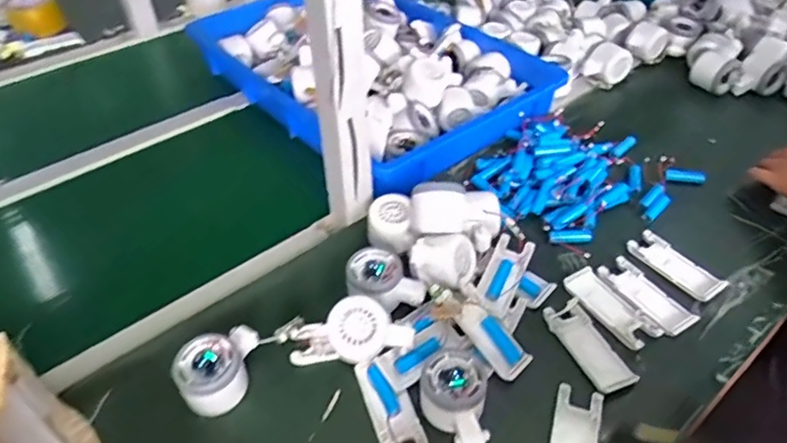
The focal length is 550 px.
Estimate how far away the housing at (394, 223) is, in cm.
63.7
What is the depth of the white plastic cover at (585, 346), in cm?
54.8
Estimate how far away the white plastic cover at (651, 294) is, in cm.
59.5
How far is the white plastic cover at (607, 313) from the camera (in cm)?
58.4
